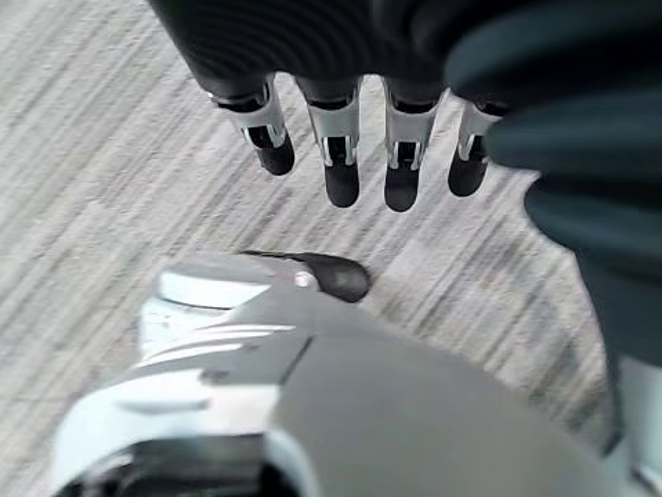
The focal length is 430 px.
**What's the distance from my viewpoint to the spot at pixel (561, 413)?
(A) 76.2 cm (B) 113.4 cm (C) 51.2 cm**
C

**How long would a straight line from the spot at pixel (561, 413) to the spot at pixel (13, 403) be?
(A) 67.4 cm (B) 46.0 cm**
A

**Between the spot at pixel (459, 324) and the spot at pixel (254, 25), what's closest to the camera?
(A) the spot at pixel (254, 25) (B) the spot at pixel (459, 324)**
A

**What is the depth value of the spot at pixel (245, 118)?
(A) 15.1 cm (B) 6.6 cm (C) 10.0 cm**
A

